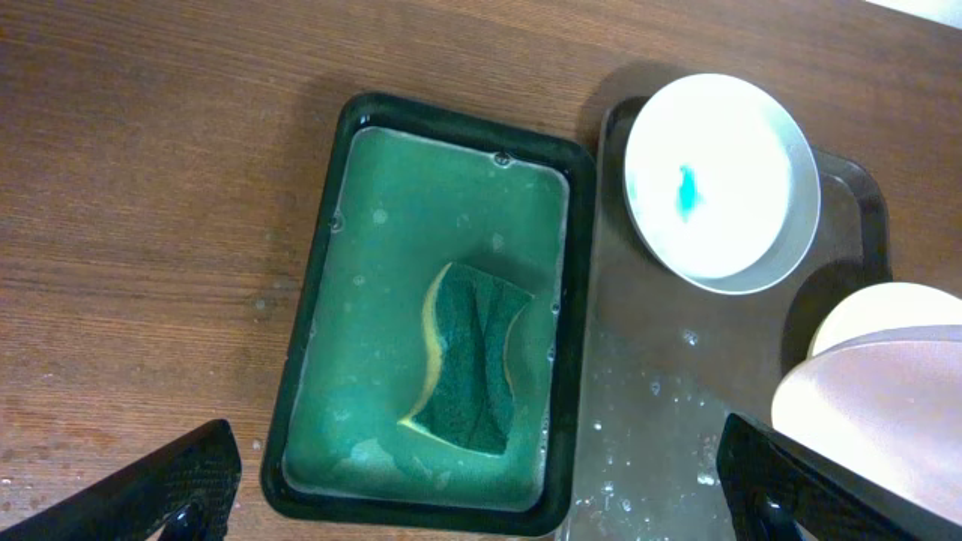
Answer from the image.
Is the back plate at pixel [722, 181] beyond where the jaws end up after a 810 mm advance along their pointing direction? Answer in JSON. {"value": false}
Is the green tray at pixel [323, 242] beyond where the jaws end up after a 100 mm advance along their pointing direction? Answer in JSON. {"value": true}
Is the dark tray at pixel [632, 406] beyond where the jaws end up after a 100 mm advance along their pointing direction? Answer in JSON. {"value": true}
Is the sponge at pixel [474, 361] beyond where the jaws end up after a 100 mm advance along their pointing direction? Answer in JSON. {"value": true}
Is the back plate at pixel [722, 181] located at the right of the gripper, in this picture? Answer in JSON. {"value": true}
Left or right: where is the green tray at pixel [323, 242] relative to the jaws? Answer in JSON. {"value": "left"}
